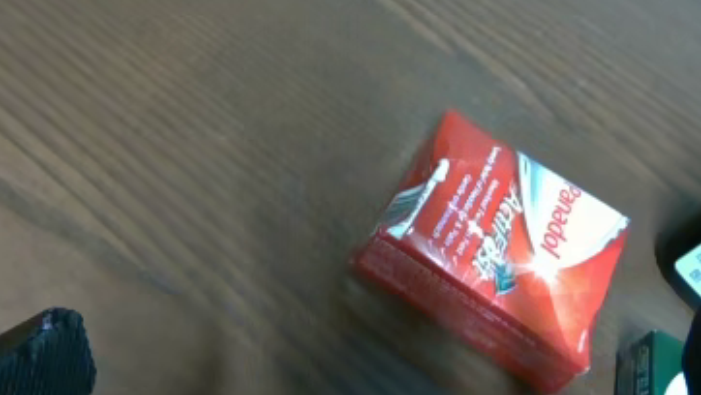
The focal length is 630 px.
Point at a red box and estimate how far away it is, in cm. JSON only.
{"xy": [494, 243], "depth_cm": 22.0}
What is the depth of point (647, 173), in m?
0.313
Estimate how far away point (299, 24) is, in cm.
30.7
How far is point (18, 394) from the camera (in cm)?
7.8
